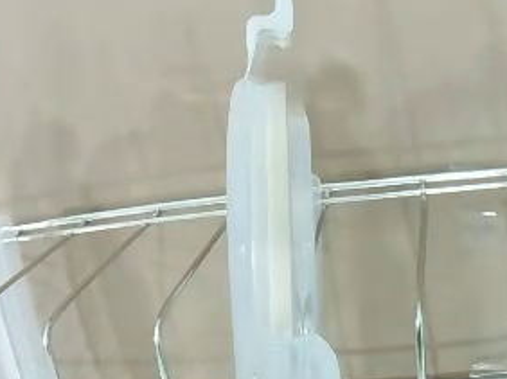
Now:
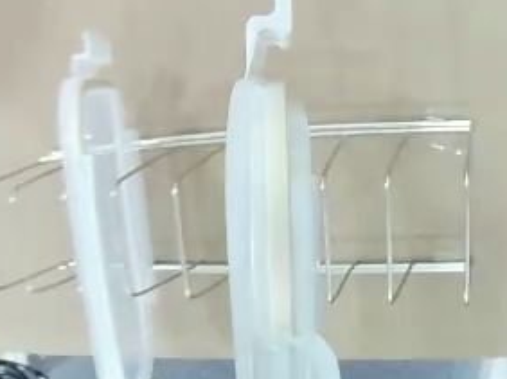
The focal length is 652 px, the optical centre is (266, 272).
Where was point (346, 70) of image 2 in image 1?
[323, 102]
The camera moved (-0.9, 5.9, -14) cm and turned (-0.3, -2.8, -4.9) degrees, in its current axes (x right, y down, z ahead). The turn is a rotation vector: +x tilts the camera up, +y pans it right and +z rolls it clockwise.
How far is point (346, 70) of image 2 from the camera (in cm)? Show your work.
Match in image 1: (323, 102)
Lens distortion: too large to triangulate
Estimated depth ≈ 38.3 cm
